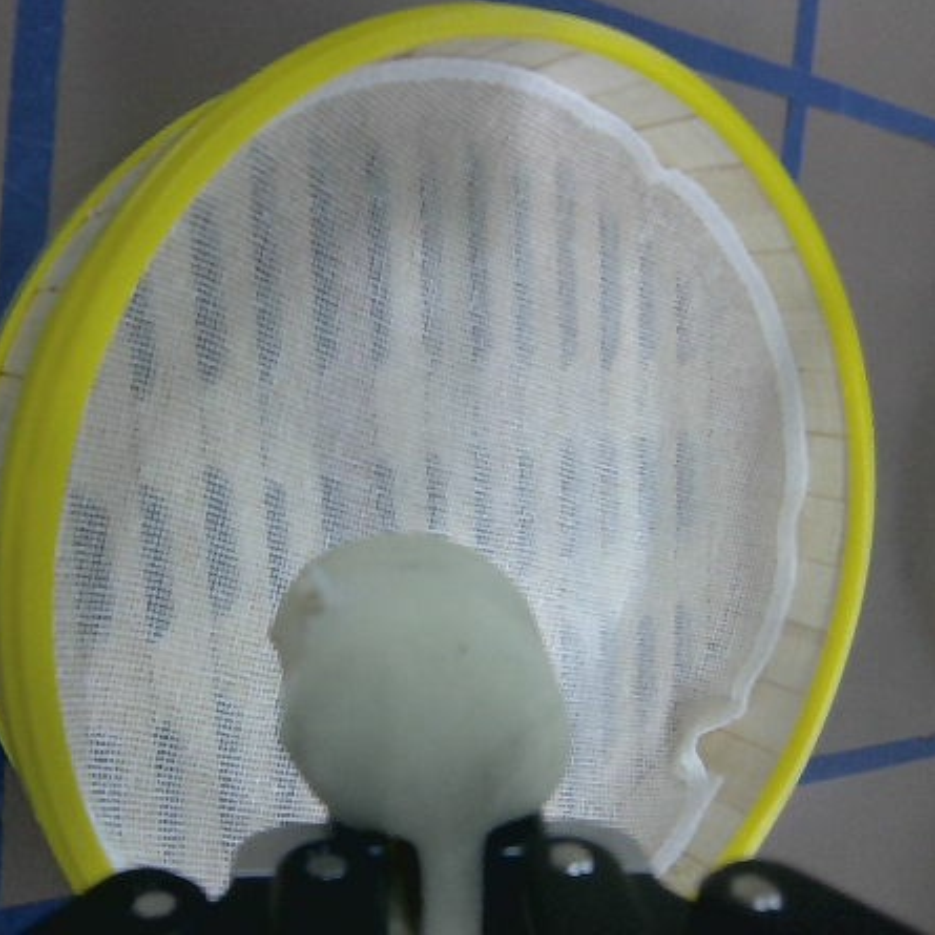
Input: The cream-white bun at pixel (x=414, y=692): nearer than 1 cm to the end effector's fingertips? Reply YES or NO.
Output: NO
